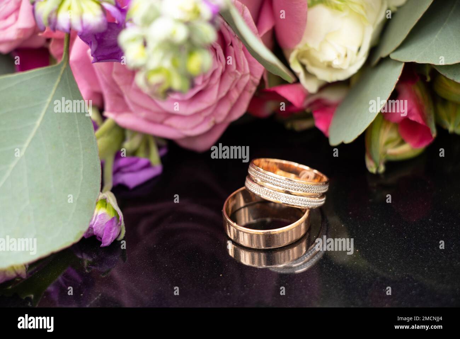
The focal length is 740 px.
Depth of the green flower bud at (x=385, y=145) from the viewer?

20.5 cm.

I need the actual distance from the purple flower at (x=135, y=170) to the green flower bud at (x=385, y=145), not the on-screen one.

7.0 cm or so.

